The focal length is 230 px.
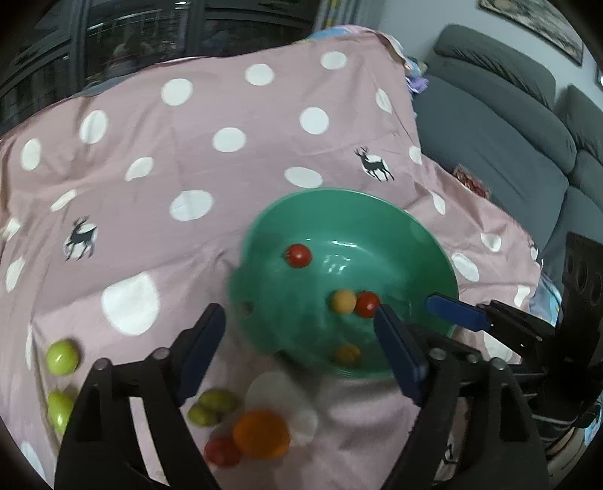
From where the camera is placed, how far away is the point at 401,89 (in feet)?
1.592

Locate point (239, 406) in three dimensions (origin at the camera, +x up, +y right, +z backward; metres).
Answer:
(-0.136, -0.053, -0.155)

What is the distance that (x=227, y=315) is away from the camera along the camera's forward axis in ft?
0.638

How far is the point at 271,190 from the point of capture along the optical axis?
1.209ft

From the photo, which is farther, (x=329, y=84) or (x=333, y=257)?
(x=329, y=84)

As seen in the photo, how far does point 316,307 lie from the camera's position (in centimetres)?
24.1

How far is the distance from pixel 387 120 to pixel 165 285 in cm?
58.1

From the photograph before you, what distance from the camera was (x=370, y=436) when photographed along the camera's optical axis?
13.5cm

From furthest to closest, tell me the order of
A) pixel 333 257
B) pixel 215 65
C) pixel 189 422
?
1. pixel 215 65
2. pixel 333 257
3. pixel 189 422

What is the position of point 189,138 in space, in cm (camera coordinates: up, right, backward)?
(22.4, -23.6, -40.5)

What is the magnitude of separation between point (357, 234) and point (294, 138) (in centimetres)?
30.7

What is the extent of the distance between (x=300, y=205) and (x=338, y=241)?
0.244 ft

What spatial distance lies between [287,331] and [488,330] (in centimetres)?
18.2

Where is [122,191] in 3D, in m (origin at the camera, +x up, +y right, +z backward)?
(0.098, -0.325, -0.315)

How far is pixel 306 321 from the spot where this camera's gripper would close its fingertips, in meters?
0.105

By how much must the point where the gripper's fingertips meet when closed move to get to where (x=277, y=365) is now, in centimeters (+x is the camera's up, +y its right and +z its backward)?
(-6.0, -2.0, -3.4)

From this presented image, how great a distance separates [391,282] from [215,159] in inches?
14.61

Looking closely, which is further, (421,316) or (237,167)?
(237,167)

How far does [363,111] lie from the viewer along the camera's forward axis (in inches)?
18.94

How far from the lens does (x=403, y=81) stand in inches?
18.82

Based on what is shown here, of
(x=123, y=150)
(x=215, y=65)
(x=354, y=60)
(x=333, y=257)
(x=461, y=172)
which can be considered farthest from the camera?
(x=461, y=172)

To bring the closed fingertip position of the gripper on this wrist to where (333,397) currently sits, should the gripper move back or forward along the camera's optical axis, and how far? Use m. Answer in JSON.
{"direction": "forward", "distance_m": 0.033}

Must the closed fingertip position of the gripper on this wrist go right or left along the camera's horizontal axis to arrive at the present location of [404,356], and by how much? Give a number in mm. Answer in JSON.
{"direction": "right", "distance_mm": 38}

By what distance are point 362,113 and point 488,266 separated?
453mm

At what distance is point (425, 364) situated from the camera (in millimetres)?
65

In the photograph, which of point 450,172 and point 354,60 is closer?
point 354,60

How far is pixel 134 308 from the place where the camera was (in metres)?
0.187
